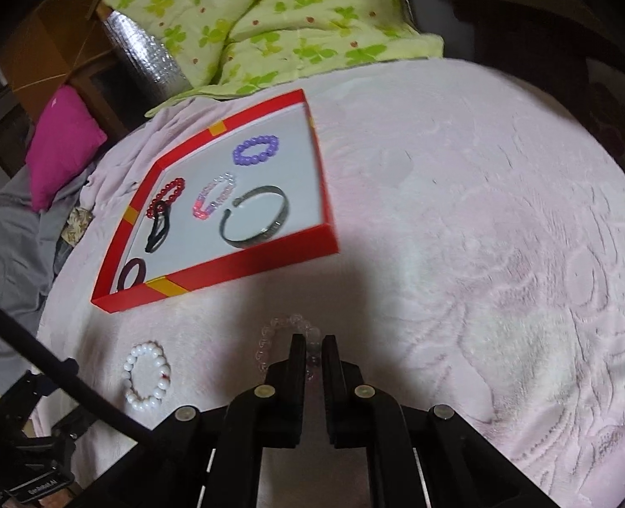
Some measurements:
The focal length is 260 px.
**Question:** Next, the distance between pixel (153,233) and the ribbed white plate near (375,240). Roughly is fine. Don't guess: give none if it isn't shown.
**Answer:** none

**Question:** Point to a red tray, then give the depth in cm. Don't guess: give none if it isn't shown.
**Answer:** (239,268), 17 centimeters

